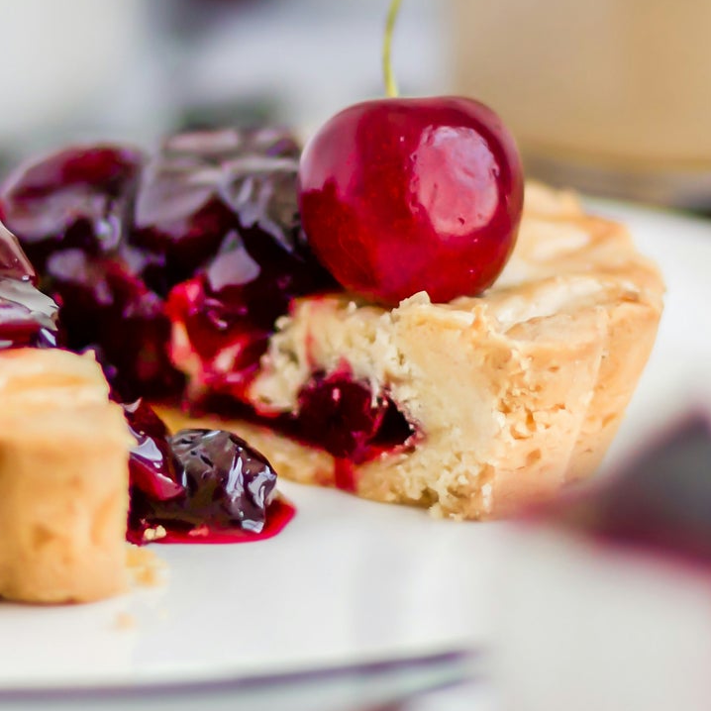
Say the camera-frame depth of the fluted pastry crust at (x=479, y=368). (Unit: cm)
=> 36.8
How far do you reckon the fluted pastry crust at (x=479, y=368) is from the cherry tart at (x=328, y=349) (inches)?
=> 0.9
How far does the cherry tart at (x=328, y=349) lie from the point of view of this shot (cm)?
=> 38.2
